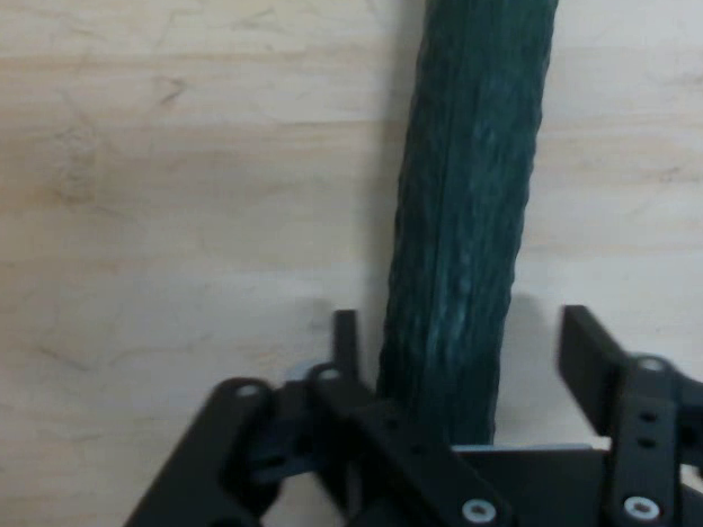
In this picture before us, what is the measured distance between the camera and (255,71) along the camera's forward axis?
0.227 metres

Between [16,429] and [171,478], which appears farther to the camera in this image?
[16,429]

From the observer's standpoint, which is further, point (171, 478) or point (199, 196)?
point (199, 196)

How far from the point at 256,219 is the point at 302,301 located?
3.1cm

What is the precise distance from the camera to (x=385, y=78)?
23.0cm

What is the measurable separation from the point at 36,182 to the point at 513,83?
0.491 feet

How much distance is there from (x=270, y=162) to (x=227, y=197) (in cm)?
1.8

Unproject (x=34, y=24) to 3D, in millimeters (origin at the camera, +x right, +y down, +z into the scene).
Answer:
(-103, -78, 224)

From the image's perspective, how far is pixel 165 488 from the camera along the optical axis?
10.7cm

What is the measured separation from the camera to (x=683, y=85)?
0.774 ft

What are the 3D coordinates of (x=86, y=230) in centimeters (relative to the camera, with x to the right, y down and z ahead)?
(-8.4, -1.1, 21.7)

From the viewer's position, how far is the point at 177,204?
220mm

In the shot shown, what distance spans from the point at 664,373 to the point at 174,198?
0.495 ft

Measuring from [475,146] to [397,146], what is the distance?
0.042 m

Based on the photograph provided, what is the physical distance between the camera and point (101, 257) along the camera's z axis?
0.216m

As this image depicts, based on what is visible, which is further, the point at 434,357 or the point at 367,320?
the point at 367,320

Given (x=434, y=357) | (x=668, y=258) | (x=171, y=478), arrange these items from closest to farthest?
(x=171, y=478)
(x=434, y=357)
(x=668, y=258)

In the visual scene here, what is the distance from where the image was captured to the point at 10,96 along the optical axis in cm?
22.1

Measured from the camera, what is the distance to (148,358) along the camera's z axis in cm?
21.3

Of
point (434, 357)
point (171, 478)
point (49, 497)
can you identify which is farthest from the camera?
point (49, 497)

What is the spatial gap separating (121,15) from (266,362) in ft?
0.407

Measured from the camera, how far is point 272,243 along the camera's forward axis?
0.723ft

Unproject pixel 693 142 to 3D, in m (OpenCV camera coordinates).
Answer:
(0.116, -0.041, 0.234)
